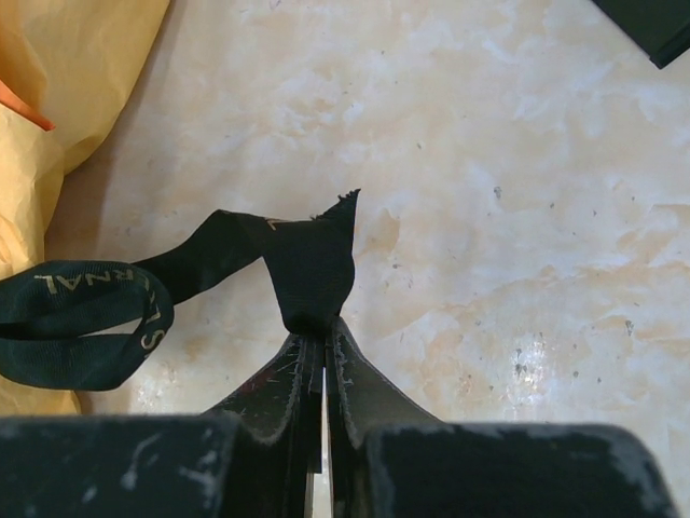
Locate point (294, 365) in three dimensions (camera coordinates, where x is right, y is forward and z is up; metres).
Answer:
(-0.011, 0.100, -0.023)

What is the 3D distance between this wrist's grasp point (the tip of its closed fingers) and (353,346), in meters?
0.036

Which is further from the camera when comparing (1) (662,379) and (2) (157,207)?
(2) (157,207)

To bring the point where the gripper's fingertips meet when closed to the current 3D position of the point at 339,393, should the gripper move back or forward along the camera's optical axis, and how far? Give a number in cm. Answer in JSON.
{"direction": "back", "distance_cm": 6.3}

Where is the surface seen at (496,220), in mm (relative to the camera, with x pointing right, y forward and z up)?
(72, 224, 18)

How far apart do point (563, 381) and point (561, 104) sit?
5.17 inches

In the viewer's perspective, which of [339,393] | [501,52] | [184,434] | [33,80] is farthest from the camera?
[501,52]

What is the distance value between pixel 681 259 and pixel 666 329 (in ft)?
0.106

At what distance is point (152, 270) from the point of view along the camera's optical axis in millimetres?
230

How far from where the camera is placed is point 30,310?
0.184 meters

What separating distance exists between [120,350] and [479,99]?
0.669 ft

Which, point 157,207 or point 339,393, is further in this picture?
point 157,207

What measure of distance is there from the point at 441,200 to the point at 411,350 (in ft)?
0.243

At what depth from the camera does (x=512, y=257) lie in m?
0.221

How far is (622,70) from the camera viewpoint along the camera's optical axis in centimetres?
22.4

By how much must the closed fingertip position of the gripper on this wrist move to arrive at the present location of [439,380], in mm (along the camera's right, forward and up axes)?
(51, 70, -35)

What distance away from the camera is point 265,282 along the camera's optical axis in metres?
0.237

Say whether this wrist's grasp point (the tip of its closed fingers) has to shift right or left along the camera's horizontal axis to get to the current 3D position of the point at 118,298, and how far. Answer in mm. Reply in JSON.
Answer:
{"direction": "left", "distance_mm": 89}

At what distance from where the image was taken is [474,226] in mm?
225

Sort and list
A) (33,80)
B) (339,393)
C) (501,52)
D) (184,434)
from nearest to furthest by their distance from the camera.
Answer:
(184,434)
(339,393)
(33,80)
(501,52)

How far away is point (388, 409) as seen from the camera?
0.077 meters

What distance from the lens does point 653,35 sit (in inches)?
8.34

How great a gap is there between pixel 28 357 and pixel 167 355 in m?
0.065

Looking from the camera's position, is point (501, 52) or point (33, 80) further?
point (501, 52)

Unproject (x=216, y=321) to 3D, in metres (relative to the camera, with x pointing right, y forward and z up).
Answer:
(-0.066, 0.237, -0.032)

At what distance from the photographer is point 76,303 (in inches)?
7.48

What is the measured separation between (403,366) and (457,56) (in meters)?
0.157
